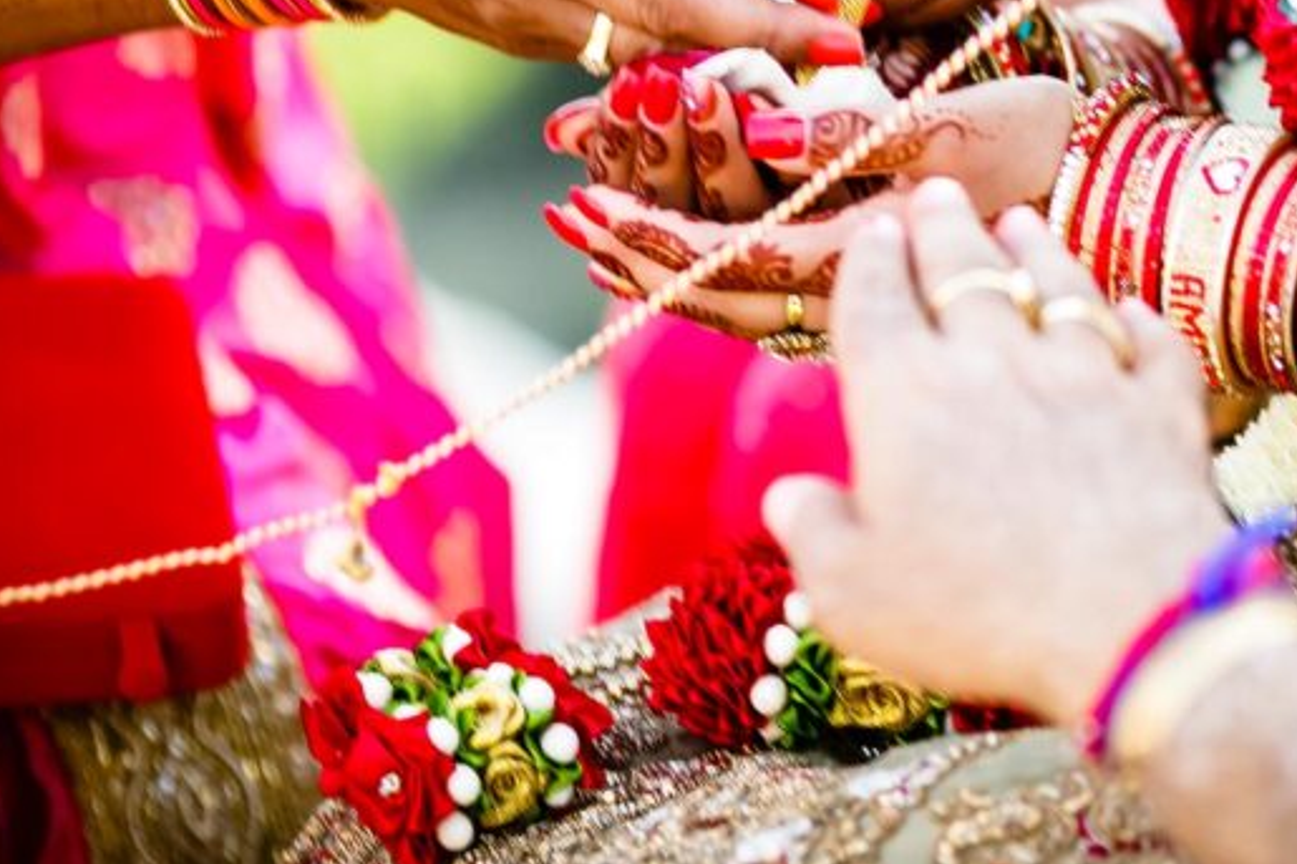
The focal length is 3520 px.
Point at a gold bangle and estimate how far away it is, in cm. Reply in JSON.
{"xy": [1210, 238], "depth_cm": 97.0}
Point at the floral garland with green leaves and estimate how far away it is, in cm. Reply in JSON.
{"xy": [454, 741], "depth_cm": 100.7}
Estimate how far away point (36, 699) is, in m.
1.103
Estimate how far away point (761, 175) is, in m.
1.031
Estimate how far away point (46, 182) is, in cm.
122.6
